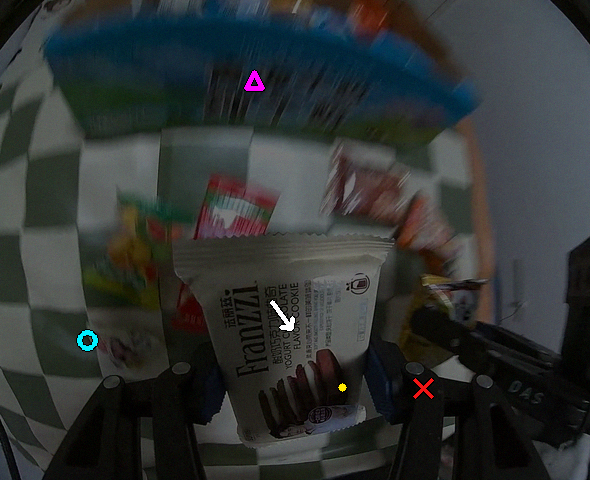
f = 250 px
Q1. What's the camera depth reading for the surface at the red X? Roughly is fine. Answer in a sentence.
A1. Its depth is about 7 centimeters.

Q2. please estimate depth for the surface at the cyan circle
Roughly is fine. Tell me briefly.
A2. Maybe 19 centimeters.

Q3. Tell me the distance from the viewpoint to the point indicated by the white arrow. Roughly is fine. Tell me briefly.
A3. 8 centimeters.

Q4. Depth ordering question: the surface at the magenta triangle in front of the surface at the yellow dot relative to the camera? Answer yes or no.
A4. No

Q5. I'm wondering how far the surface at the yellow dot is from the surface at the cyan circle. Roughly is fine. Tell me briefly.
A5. Around 28 centimeters.

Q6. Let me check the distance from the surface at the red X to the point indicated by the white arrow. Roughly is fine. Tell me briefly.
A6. Close to 5 centimeters.

